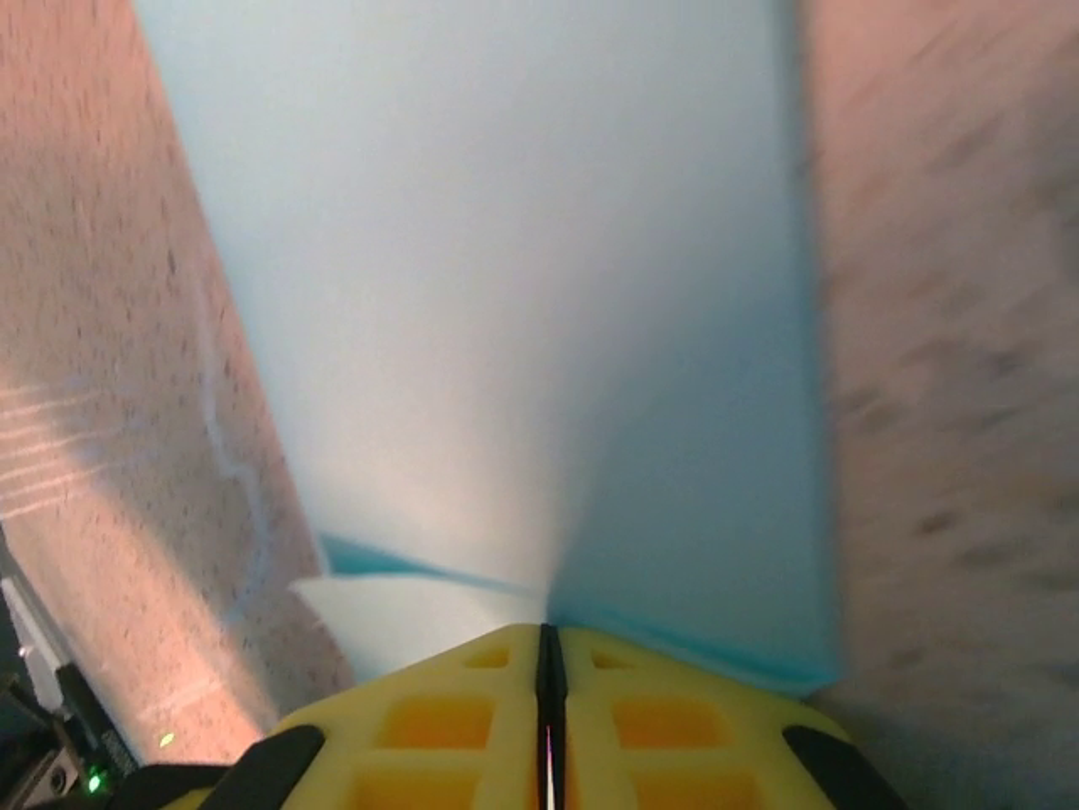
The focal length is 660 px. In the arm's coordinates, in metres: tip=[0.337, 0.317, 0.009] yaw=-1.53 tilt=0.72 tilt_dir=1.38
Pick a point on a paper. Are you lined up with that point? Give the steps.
Paper: at (506, 304)
Going straight down, the gripper lands at: (560, 649)
Error right in the image ≈ -0.008 m
Error up in the image ≈ 0.049 m
Image right, in the arm's axes = (cos(yaw), sin(yaw)) = (cos(-1.53), sin(-1.53)) = (0.041, -0.999)
Image up, in the arm's axes = (-sin(yaw), cos(yaw)) = (0.999, 0.041)
Move = error right × image right + error up × image up = -0.008 × (0.041, -0.999) + 0.049 × (0.999, 0.041) = (0.049, 0.010) m
Target = tip + move = (0.337, 0.317) + (0.049, 0.010) = (0.386, 0.327) m
Distance to move = √(0.049² + 0.010²) = 0.050 m
Lined up (within 0.02 m)? 0.050 ≥ 0.02, so no
